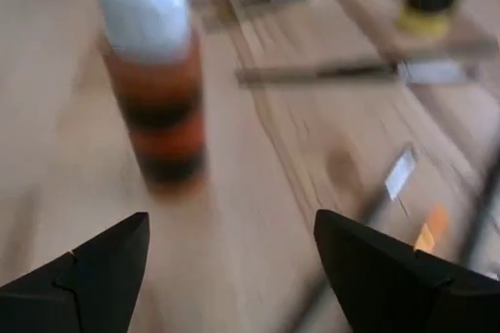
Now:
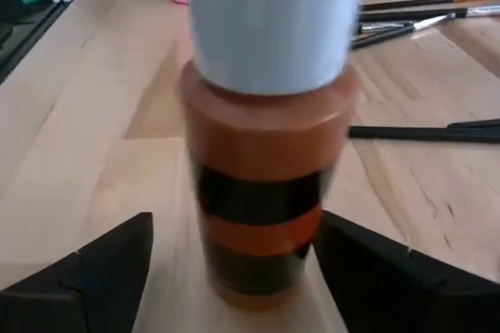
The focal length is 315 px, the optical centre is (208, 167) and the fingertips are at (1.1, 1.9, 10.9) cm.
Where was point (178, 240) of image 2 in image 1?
[122, 167]
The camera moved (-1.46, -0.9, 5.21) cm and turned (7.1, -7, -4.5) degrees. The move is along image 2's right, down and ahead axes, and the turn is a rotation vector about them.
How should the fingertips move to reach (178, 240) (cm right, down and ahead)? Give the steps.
Same point in image 1: (122, 167)
Lens distortion: small
With the camera's turn undone = (122, 167) rotated by (-7.1, 7, 4.5) degrees = (161, 201)
Disparity in y = 201 - 240 = -39 px
Pixels from centre = 201 - 167 = 34 px
Depth = (focal length · move down - pixels from centre · move ahead) / disparity = (315 · (-0.9) - 34 · 5.21) / (-39) = (-283.5 - 177.14) / (-39) = -460.64 / (-39) = 11.8 cm
Right of the camera = (x - centre x) · depth / focal length = (178 - 208) · 11.8 / 315 = -1.1 cm
Down from the camera = (y - centre y) · depth / focal length = (240 - 167) · 11.8 / 315 = 2.7 cm
Offset = (right, down, depth) - fingertips = (-1.1, 2.7, 11.8) - (1.1, 1.9, 10.9) = (-2.2, 0.8, 0.9) cm
If I closed now, would that point be between the fingertips? maybe
